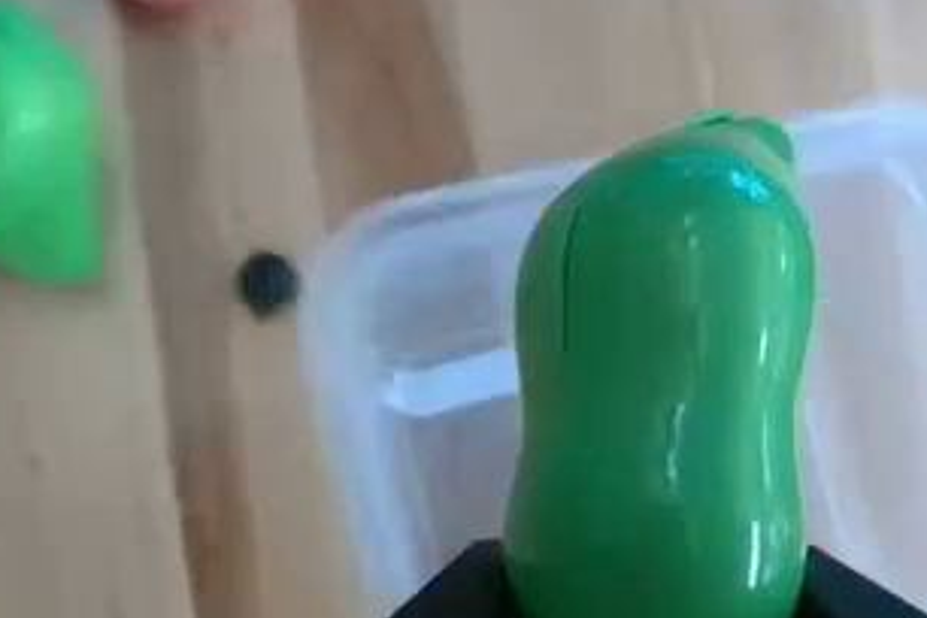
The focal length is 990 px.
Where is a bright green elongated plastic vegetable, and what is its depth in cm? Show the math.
Position in the image: (655, 549)
Edge pixels: (507, 534), (804, 538)
Size in pixels = √((804 - 507)² + (538 - 534)²) = 297 px
Physical size ≈ 2.8 cm
Distance from the camera = focal length · physical size / size in pixels = 990 · 2.8 / 297 = 9.3 cm
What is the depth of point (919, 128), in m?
0.319
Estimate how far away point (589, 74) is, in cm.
28.2
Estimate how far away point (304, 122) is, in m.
0.255
